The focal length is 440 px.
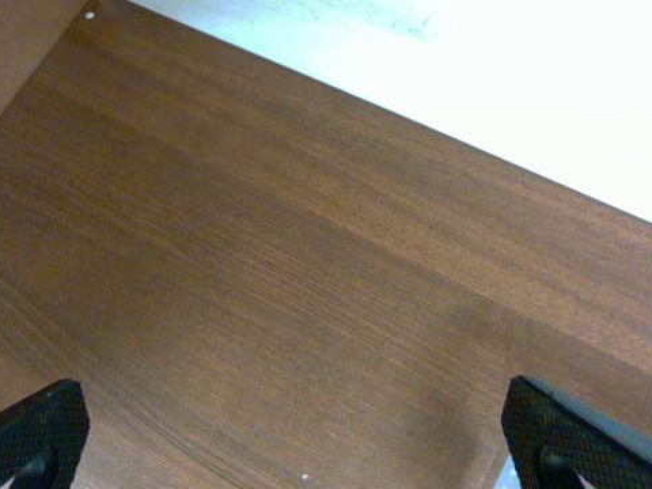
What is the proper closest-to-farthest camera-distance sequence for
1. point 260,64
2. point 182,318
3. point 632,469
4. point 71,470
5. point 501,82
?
point 632,469
point 71,470
point 501,82
point 182,318
point 260,64

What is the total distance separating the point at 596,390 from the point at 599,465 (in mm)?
435

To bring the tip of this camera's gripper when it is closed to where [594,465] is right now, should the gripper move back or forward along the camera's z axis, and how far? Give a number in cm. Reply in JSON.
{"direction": "back", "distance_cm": 2.5}

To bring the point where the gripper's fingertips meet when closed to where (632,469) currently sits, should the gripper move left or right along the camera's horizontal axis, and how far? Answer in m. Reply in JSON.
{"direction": "right", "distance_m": 0.049}

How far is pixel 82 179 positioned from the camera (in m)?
0.472

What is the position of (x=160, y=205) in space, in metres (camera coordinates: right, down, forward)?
(-0.179, -0.042, 0.467)

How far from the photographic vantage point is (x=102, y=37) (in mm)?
523

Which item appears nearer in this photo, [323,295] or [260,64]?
[323,295]

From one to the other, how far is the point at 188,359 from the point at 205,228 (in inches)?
5.30

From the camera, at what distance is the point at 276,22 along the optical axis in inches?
18.32

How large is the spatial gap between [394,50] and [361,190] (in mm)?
141

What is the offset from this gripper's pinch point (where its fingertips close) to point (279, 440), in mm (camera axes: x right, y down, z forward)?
(-38, 150, 314)

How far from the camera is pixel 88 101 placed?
0.499 m

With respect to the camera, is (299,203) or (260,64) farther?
(260,64)

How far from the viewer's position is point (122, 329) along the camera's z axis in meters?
0.431

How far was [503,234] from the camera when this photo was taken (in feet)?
1.546

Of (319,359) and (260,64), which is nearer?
(319,359)

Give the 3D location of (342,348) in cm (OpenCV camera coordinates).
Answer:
(1.6, 10.2, 43.4)

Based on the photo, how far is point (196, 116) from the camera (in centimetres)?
49.8

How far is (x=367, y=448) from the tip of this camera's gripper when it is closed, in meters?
0.354

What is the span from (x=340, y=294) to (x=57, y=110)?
0.390 metres

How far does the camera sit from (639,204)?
1.542ft

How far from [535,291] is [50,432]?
18.07 inches

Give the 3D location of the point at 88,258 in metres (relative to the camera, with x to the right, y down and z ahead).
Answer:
(-0.250, 0.015, 0.449)

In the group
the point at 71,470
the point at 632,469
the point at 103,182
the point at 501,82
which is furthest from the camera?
the point at 103,182

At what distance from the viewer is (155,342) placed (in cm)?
42.9

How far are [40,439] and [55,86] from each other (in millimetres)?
554
